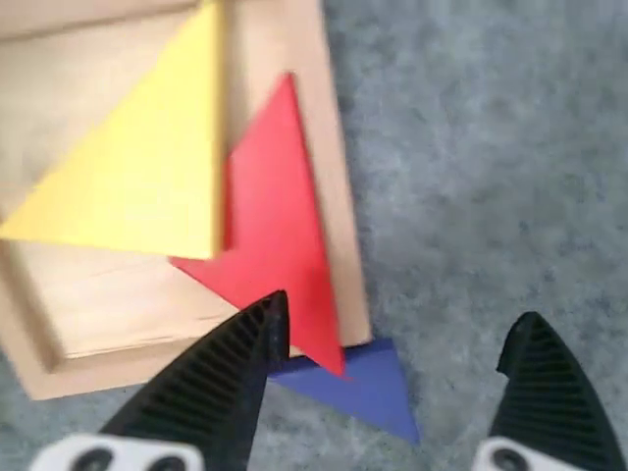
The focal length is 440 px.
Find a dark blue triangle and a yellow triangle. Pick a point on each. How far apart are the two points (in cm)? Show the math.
Dark blue triangle: pixel (363, 388), depth ≈ 16.9 cm
Yellow triangle: pixel (148, 167), depth ≈ 13.9 cm
Difference across the image ≈ 10.6 cm
Depth difference = 16.9 − 13.9 = 3.0 cm
Straight-line distance = √(difference across the image² + depth difference²) = √(10.6² + 3.0²) = 11.0 cm
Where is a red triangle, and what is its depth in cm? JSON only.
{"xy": [270, 226], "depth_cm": 14.6}
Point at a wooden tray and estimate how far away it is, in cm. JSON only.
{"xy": [333, 109], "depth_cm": 13.6}
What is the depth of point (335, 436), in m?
0.188
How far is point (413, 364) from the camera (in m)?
0.179
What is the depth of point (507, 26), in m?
0.140
